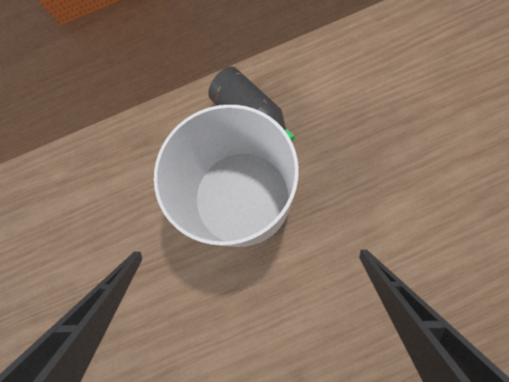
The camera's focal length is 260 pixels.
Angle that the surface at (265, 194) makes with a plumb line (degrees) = 90
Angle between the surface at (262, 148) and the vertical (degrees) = 1
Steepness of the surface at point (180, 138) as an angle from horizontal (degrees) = 90
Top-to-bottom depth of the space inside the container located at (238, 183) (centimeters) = 12.3
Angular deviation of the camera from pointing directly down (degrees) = 14
